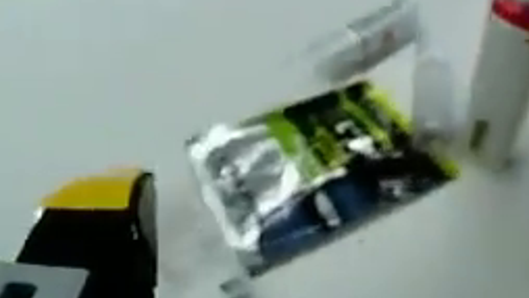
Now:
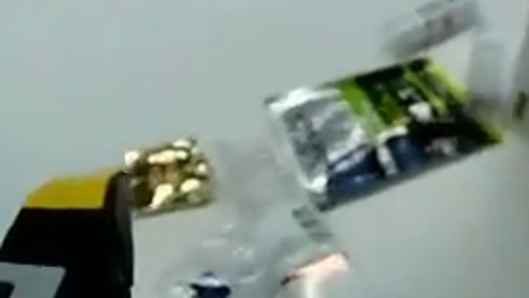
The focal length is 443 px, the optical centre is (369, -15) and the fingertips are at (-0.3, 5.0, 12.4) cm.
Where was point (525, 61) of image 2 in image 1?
[481, 83]
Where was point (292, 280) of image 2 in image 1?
out of view
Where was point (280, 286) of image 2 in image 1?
out of view
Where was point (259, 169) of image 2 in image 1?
[182, 229]
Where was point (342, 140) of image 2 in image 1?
[272, 188]
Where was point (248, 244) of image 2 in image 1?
out of view
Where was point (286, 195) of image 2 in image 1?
[210, 263]
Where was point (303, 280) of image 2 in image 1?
out of view
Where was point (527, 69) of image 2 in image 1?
[484, 92]
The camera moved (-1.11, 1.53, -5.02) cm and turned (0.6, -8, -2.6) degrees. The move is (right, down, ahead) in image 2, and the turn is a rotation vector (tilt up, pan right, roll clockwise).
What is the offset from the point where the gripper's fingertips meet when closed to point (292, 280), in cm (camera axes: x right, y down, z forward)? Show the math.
Same point in image 1: out of view, so can't triangulate
Depth by eye ≈ 18.7 cm
Right of the camera ≈ -3.9 cm
Down from the camera ≈ 15.0 cm
From the fingertips = (right, down, depth) − fingertips = (-3.9, 15.0, 18.7) − (-0.3, 5.0, 12.4) = (-3.6, 10.0, 6.3) cm
Between the fingers? no
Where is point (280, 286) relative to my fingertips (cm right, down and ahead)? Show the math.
Same point in image 1: out of view, so can't triangulate
Depth by eye ≈ 18.7 cm
Right of the camera ≈ -4.6 cm
Down from the camera ≈ 15.5 cm
From the fingertips = (right, down, depth) − fingertips = (-4.6, 15.5, 18.7) − (-0.3, 5.0, 12.4) = (-4.3, 10.5, 6.3) cm
Between the fingers? no
